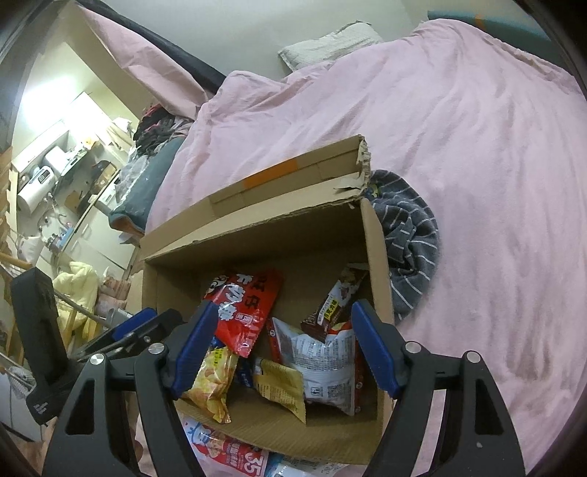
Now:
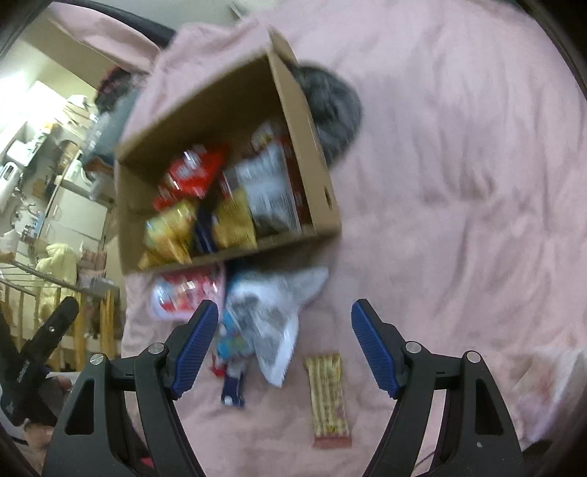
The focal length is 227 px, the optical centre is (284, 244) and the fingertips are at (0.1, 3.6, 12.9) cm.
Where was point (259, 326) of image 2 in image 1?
out of view
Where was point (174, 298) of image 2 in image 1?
[210, 447]
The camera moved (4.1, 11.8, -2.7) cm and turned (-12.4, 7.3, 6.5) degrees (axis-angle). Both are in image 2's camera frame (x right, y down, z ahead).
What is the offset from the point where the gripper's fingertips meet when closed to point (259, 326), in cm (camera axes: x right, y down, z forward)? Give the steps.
Match in image 1: out of view, so can't triangulate
Depth by eye: about 16.7 cm
Right of the camera: about -1.9 cm
Down from the camera: about 6.4 cm
Offset = (right, down, depth) - fingertips = (-1.9, 6.4, 16.7) - (0.1, 3.6, 12.9) = (-2.0, 2.8, 3.8) cm
If I closed now, would that point be between the fingertips? no
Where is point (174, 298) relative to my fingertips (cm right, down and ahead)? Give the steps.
Match in image 1: (210, 447)
Lens distortion: too large to triangulate
Depth by eye: about 20.4 cm
Right of the camera: about -11.0 cm
Down from the camera: about 5.5 cm
Offset = (right, down, depth) - fingertips = (-11.0, 5.5, 20.4) - (0.1, 3.6, 12.9) = (-11.1, 1.9, 7.5) cm
If I closed now, would that point be between the fingertips? no
